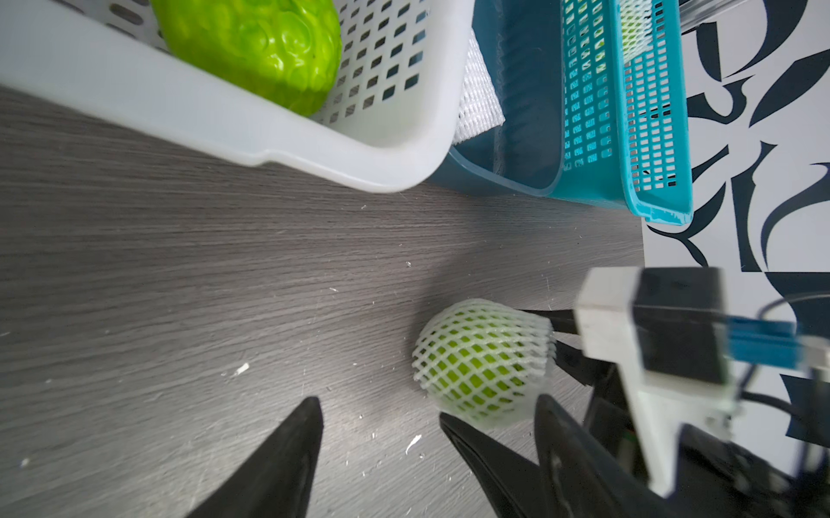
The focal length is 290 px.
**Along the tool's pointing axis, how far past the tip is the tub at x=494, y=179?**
I'd say 13 centimeters.

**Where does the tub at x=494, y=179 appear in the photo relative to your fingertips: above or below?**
In the photo, the tub at x=494, y=179 is above the fingertips.

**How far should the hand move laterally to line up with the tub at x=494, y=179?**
I'd say 5 centimeters to the right.

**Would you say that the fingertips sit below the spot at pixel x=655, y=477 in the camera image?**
No.

